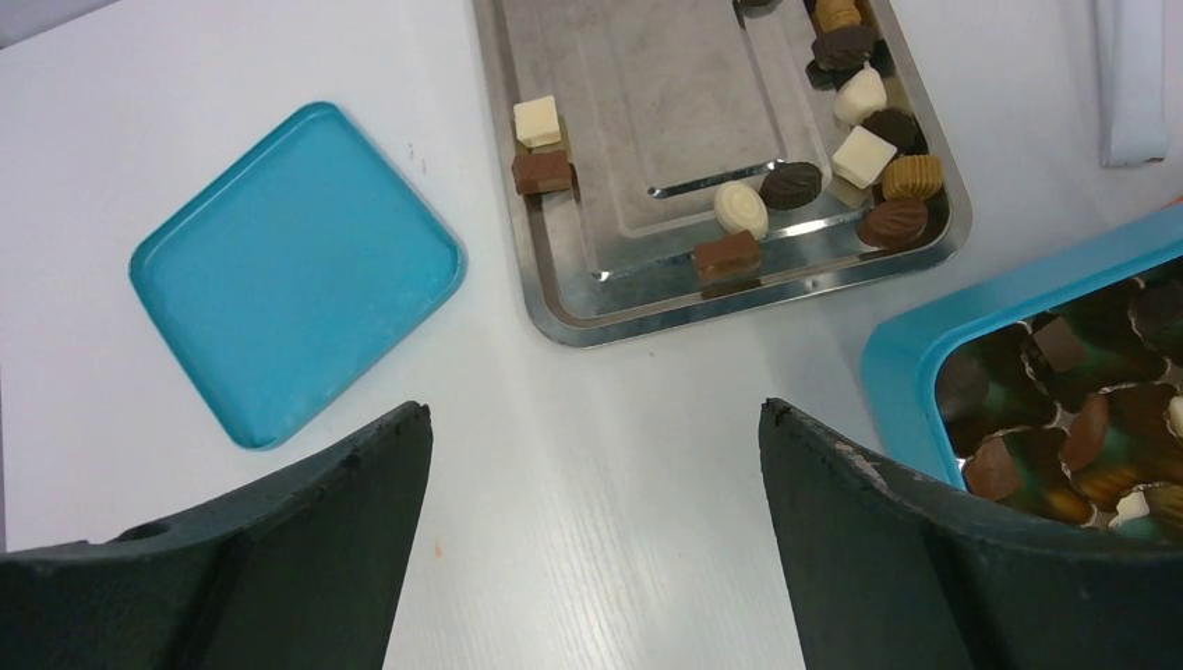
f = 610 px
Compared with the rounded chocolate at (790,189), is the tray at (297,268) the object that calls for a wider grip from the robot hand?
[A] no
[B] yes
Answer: [B] yes
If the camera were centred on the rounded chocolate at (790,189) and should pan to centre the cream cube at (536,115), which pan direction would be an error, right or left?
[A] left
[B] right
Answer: [B] right
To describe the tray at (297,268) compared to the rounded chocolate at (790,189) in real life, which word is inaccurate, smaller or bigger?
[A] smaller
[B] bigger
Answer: [A] smaller
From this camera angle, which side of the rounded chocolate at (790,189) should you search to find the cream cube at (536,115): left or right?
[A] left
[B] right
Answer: [A] left
